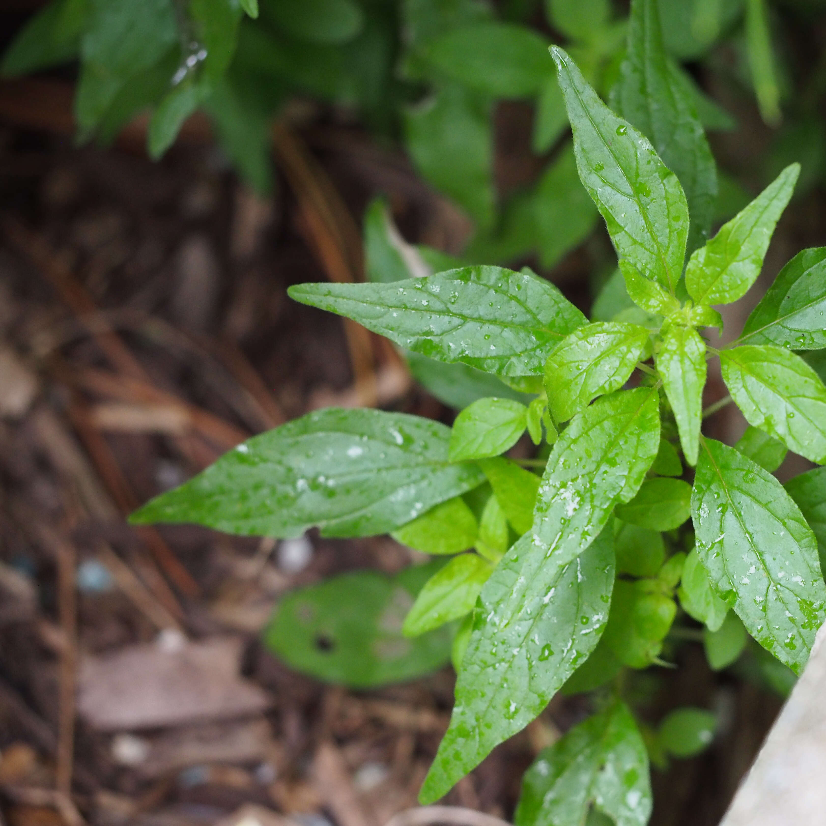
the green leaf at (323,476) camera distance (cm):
18.4
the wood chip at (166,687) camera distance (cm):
28.5
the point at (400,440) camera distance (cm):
18.5
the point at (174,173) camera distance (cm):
33.3
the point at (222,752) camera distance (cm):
28.3
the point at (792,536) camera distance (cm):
15.9
